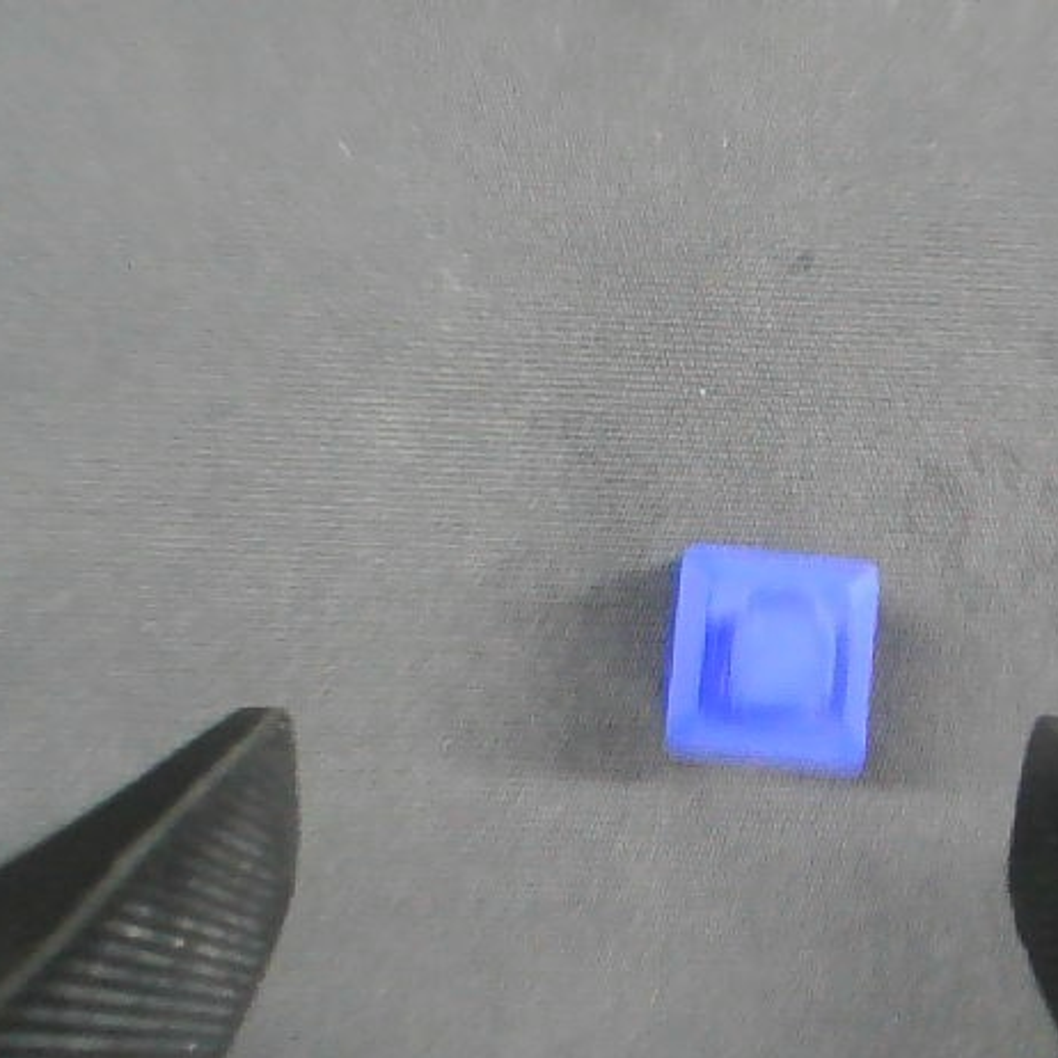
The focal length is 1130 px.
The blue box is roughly 5 centimetres across.
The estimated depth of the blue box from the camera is 25 centimetres.
